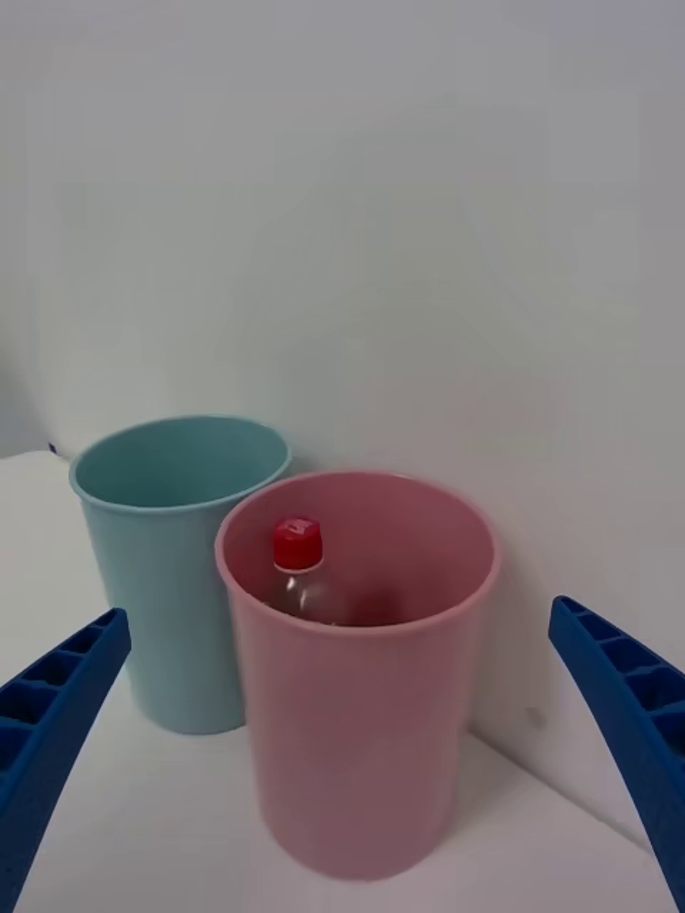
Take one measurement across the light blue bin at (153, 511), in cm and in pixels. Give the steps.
Actual span ≈ 24.7 cm
Edges: (137, 702), (188, 417)
Apparent span = √((188 - 137)² + (702 - 417)²) = 290 px
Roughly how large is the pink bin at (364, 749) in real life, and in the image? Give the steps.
Actual span ≈ 26.2 cm
Edges: (343, 472), (412, 863)
Apparent span = √((412 - 343)² + (863 - 472)²) = 397 px
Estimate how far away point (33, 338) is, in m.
0.841
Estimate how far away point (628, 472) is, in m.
0.305
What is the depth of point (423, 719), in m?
0.301
